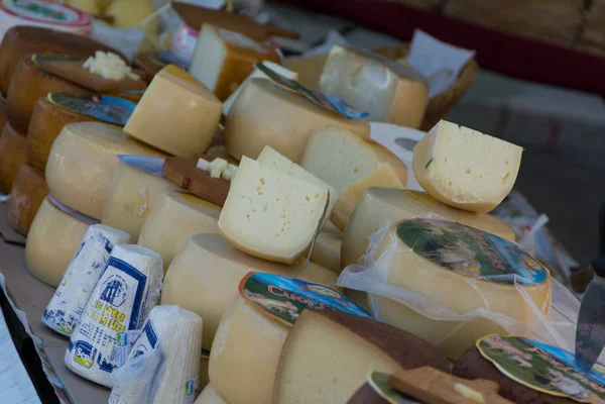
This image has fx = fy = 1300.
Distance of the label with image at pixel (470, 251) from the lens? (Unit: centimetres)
129.1 centimetres
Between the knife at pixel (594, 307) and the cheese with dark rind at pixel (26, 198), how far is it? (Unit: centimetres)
83.1 centimetres
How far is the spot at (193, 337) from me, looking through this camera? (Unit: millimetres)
1271 millimetres
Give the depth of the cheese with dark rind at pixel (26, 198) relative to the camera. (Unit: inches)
69.0 inches
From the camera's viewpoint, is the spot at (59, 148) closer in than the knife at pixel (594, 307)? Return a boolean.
false
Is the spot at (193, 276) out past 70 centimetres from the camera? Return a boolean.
true
